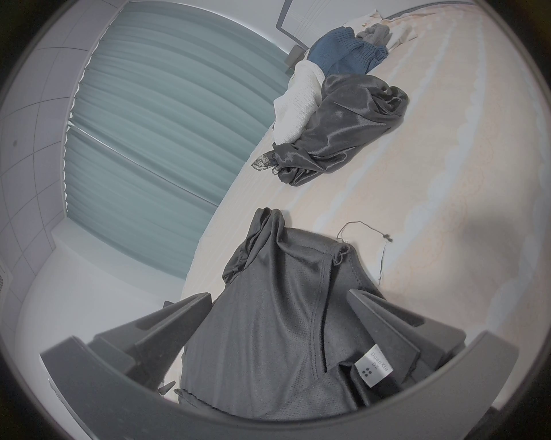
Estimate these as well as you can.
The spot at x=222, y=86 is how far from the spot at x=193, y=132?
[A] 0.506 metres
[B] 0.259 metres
A

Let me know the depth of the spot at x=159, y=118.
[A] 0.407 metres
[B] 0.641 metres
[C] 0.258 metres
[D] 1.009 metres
D

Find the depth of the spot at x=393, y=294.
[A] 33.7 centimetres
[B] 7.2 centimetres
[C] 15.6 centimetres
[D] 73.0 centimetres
B

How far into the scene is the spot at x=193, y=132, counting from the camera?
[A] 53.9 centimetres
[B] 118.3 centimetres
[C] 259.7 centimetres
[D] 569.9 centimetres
B

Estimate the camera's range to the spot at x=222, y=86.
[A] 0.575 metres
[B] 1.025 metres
B

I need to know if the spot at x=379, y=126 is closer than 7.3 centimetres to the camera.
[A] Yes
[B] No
B

